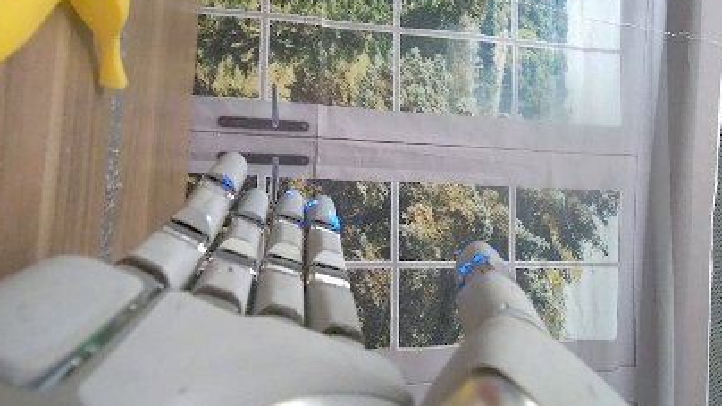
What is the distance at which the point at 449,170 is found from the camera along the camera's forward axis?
0.634 metres

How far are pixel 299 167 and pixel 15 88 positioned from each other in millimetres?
413

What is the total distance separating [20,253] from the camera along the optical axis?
17.7 cm

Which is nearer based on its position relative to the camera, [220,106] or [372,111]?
[220,106]

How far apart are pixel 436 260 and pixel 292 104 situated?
0.307 m

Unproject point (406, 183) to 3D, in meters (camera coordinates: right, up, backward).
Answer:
(0.068, 0.026, -0.616)

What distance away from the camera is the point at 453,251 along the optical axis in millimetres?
628

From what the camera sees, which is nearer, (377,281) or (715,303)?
(377,281)

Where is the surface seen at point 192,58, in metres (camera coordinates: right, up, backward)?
(-0.225, 0.176, -0.529)

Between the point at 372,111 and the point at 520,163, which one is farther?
the point at 520,163

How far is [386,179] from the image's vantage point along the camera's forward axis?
1.997 feet

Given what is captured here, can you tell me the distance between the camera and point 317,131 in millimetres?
588

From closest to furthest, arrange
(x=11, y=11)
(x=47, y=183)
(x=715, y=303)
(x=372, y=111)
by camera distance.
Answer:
1. (x=11, y=11)
2. (x=47, y=183)
3. (x=372, y=111)
4. (x=715, y=303)

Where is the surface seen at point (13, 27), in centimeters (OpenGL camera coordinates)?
(-10.9, 5.0, -12.3)

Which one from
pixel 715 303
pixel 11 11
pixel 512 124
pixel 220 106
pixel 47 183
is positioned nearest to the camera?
pixel 11 11

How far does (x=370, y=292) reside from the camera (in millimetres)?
591

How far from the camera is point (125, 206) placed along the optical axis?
0.309 m

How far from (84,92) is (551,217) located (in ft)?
2.137

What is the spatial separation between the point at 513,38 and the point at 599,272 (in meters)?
0.386

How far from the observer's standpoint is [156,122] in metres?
0.381

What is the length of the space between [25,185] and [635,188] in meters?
0.814

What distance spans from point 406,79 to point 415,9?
102 millimetres

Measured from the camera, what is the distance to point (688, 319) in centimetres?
70.0
